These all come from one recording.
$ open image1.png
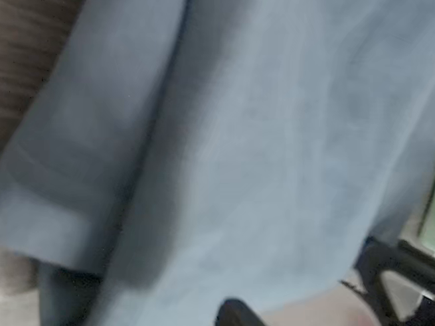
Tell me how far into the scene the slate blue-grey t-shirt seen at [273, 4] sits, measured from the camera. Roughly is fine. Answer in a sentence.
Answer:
From the lens, the slate blue-grey t-shirt seen at [273, 4] is about 108 mm away.
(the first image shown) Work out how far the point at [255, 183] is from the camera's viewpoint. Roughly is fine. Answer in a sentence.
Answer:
The distance from the camera to the point at [255, 183] is 137 mm.
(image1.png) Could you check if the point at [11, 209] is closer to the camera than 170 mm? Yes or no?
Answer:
yes
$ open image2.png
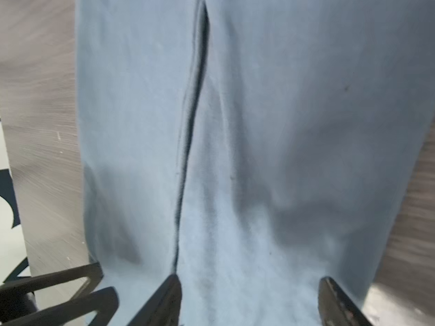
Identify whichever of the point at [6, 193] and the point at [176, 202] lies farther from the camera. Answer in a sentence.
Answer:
Comparing how far the point at [6, 193] and the point at [176, 202] are from the camera, the farther is the point at [6, 193].
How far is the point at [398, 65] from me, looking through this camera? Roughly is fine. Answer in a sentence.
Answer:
The photo places the point at [398, 65] at a depth of 71 mm.
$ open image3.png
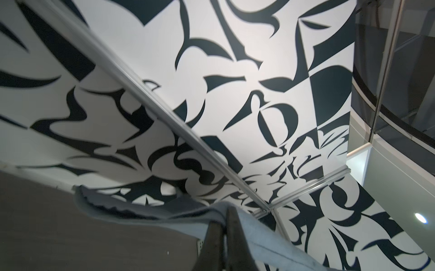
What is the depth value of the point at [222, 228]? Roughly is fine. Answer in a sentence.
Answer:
Along the camera's viewing axis, the point at [222, 228] is 75 mm out.
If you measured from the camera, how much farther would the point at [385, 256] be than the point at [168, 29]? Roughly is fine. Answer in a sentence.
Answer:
The point at [385, 256] sits deeper in the scene than the point at [168, 29], by 317 mm.
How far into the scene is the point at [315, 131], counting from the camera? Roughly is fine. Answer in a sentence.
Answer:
The depth of the point at [315, 131] is 616 mm.
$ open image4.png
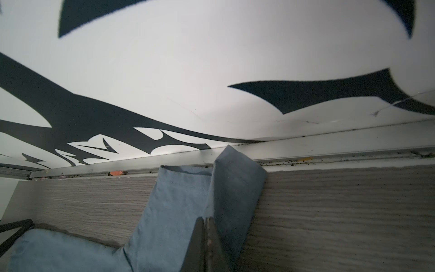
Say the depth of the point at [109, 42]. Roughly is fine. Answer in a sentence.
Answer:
The point at [109, 42] has a depth from the camera of 94 mm.
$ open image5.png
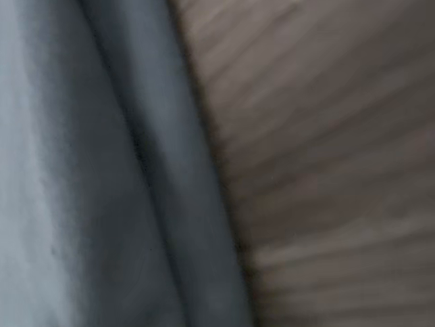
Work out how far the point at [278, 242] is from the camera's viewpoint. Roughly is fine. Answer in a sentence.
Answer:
The photo places the point at [278, 242] at a depth of 68 mm.
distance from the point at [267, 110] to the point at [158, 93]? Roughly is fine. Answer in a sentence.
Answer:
A string stretched from the point at [267, 110] to the point at [158, 93] would measure 17 mm.
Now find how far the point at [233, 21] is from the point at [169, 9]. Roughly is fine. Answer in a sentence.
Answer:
As the crow flies, the point at [169, 9] to the point at [233, 21] is 12 mm.
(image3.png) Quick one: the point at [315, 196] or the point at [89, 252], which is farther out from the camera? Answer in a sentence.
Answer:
Between the point at [89, 252] and the point at [315, 196], the more distant from the lens is the point at [315, 196].
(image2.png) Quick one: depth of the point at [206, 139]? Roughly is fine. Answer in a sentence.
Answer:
Along the camera's viewing axis, the point at [206, 139] is 128 mm out.
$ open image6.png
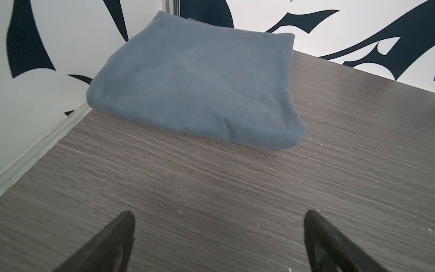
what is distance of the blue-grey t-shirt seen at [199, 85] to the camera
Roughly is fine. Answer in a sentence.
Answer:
The scene depth at the blue-grey t-shirt seen at [199, 85] is 215 mm.
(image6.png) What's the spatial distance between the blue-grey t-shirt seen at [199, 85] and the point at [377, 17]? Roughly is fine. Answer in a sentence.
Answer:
Going straight from the blue-grey t-shirt seen at [199, 85] to the point at [377, 17] covers 396 mm.
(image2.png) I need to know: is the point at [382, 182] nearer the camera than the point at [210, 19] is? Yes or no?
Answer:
yes
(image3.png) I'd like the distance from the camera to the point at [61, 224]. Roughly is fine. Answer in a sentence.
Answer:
From where the picture was taken, the point at [61, 224] is about 425 mm away.
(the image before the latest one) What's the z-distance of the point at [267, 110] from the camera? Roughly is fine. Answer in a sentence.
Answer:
Along the camera's viewing axis, the point at [267, 110] is 66 mm out.
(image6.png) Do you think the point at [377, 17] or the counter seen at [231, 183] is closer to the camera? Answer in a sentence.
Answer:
Between the point at [377, 17] and the counter seen at [231, 183], the one that comes first in depth is the counter seen at [231, 183].
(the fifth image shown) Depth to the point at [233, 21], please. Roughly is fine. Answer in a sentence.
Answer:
The depth of the point at [233, 21] is 68 mm.
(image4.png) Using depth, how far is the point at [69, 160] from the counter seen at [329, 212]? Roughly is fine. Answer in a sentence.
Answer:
From the point at [69, 160] to the counter seen at [329, 212] it is 478 mm.
